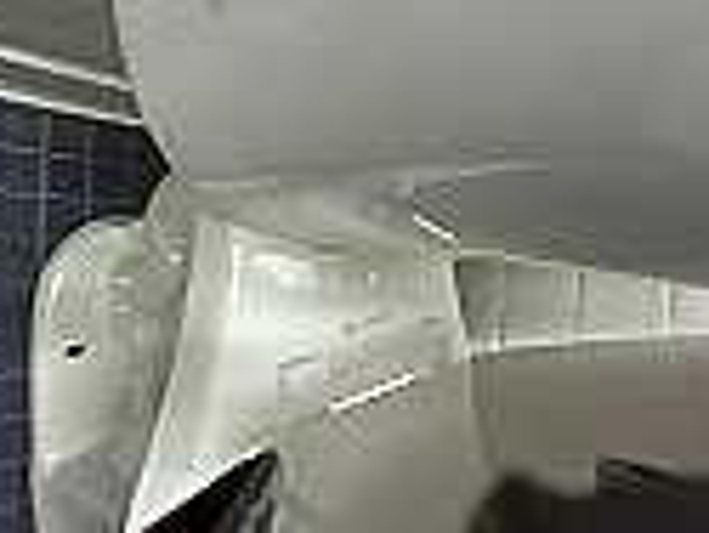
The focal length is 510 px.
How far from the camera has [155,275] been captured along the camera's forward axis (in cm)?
54.3

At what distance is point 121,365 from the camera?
1.964 ft

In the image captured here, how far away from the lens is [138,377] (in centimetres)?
60.7

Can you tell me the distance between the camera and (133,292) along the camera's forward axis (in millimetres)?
581

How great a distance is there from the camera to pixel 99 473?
1.669ft

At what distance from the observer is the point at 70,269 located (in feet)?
1.85

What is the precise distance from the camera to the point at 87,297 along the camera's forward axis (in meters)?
0.57

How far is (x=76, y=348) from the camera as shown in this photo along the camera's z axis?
1.865ft
